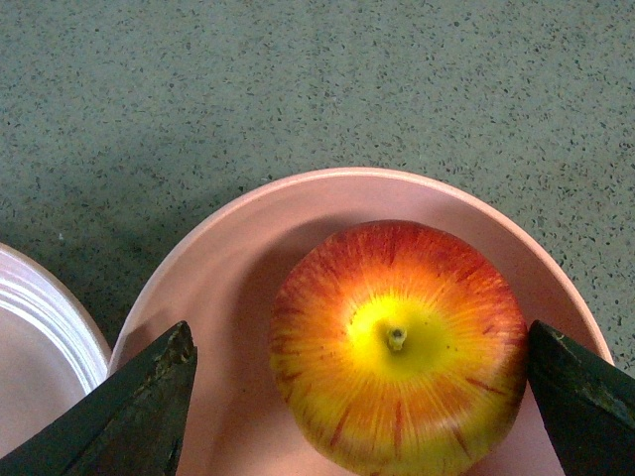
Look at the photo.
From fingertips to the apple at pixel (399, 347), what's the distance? 0.6 inches
